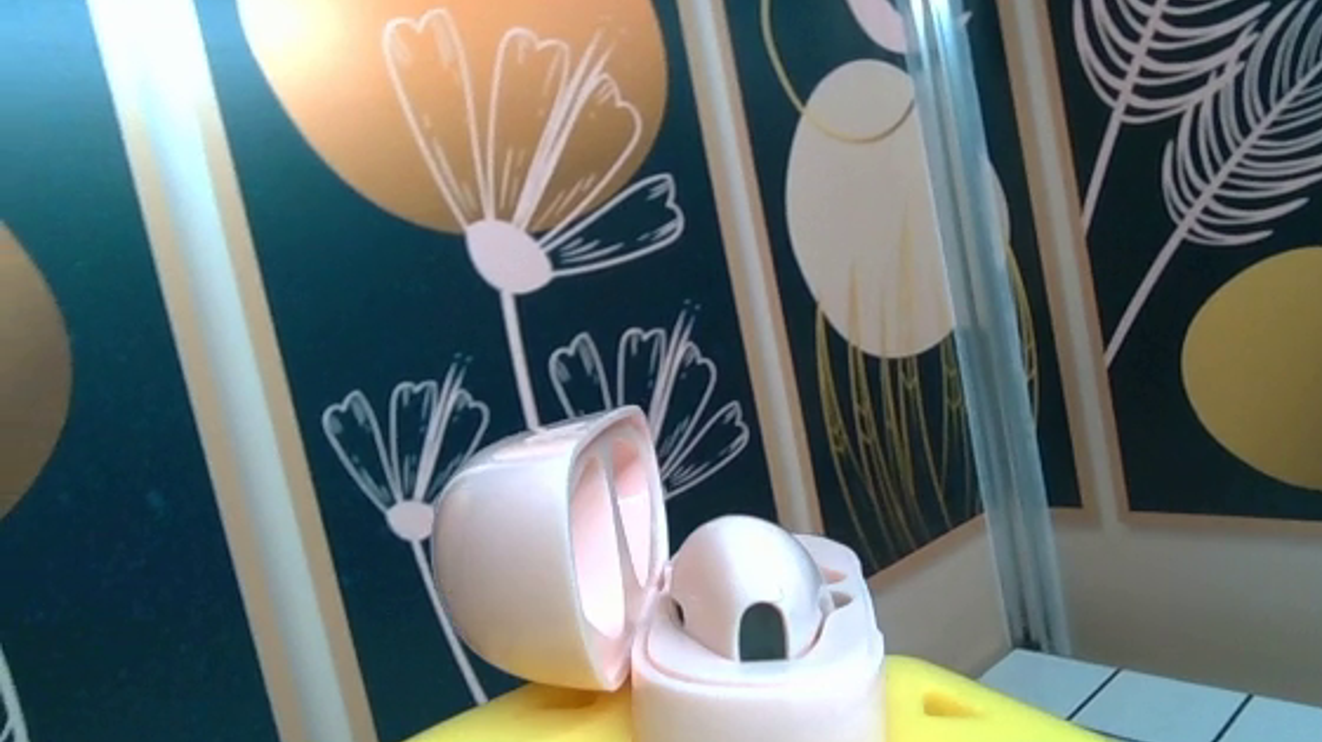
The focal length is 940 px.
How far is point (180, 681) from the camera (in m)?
0.426
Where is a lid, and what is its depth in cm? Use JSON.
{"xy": [552, 545], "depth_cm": 7.0}
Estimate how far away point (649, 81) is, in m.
0.629
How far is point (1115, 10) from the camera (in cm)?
71.7
